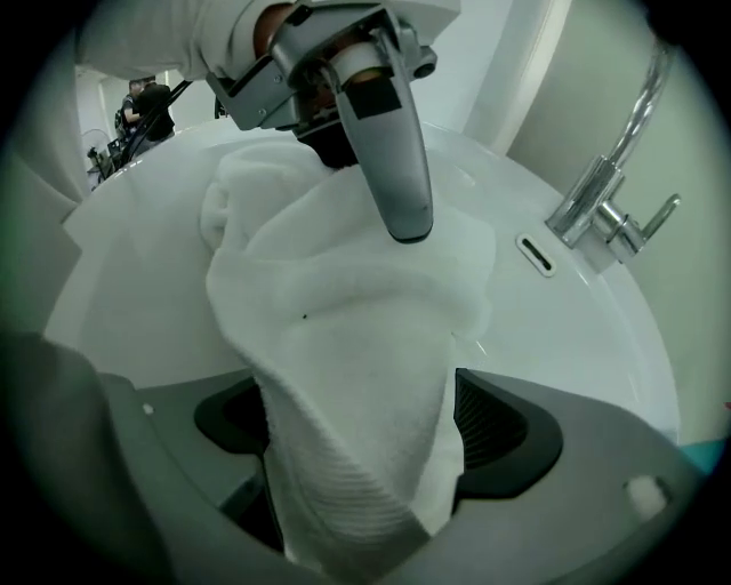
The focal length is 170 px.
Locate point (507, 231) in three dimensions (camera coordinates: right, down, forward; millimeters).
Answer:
(154, -58, 151)

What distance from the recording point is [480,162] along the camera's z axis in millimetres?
215

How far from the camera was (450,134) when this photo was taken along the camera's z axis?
259mm

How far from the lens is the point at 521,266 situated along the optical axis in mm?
141

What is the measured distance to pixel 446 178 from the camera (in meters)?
0.20

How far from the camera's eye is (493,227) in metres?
0.16

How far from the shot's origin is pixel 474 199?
177 mm

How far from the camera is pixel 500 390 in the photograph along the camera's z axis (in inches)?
1.75

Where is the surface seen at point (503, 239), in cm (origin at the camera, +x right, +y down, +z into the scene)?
(15.0, -4.9, 15.6)

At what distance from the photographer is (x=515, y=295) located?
0.14 metres

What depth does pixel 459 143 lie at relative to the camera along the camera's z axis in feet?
0.80

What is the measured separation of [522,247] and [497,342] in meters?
0.10

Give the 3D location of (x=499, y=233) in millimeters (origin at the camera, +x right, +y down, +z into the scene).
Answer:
(148, -56, 158)
